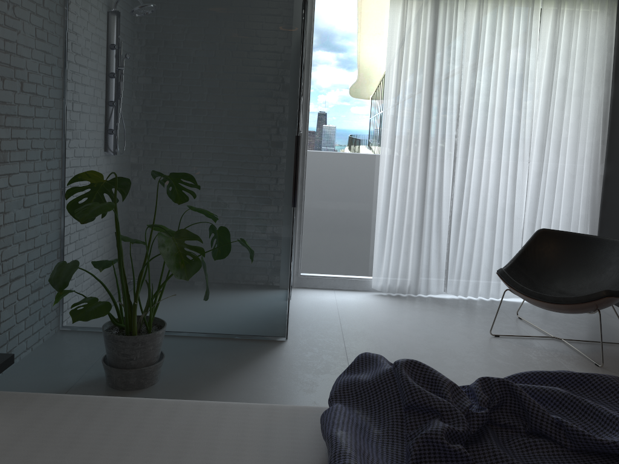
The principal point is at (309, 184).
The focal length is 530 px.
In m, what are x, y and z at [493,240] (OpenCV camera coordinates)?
(1.51, 0.46, 4.38)

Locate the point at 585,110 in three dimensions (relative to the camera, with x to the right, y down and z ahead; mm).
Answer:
(2246, -604, 4347)

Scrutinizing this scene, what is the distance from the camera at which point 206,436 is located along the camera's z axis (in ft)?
4.70

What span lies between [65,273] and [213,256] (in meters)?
0.86

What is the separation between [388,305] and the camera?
13.6 feet

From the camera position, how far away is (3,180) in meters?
2.59

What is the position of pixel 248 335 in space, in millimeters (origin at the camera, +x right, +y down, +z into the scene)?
(-376, 937, 3306)

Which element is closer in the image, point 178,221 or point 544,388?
point 544,388

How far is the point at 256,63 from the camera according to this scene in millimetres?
3173

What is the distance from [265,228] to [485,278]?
2.18m

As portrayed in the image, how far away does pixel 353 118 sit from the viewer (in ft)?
14.6

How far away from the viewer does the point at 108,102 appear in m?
3.18

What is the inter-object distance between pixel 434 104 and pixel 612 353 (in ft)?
7.13

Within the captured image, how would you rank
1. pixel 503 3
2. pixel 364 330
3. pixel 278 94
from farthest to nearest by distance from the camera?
pixel 503 3
pixel 364 330
pixel 278 94

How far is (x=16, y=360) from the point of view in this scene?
9.16ft

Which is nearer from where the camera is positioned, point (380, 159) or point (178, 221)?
point (178, 221)

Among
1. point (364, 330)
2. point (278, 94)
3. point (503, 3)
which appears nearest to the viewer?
point (278, 94)

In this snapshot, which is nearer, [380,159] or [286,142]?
[286,142]

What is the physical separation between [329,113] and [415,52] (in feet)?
2.76

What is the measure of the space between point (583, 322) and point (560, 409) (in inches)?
118

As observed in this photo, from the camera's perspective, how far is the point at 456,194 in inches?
174

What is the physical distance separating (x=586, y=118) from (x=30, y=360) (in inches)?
168

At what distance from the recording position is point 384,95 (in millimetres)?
4317
